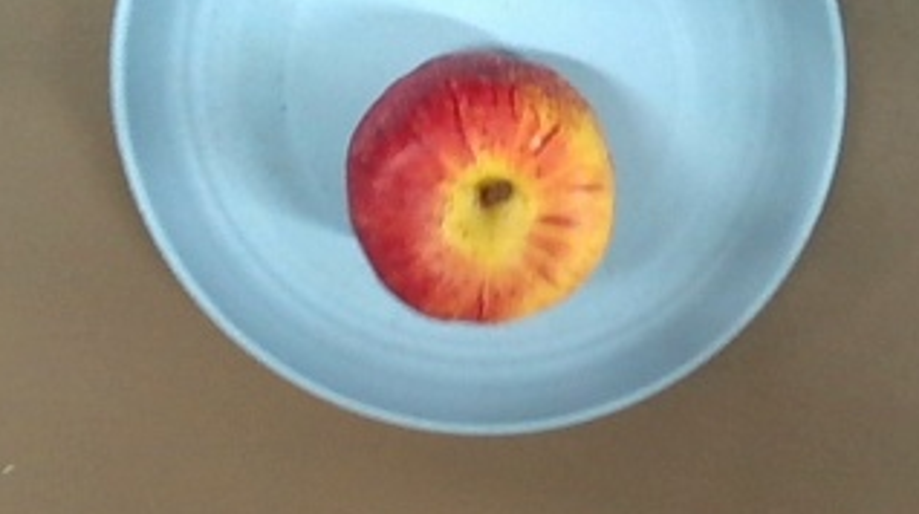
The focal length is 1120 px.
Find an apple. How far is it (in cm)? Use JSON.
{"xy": [475, 163], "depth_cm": 27.4}
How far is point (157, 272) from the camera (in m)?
0.351
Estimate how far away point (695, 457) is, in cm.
40.4
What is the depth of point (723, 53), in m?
0.322
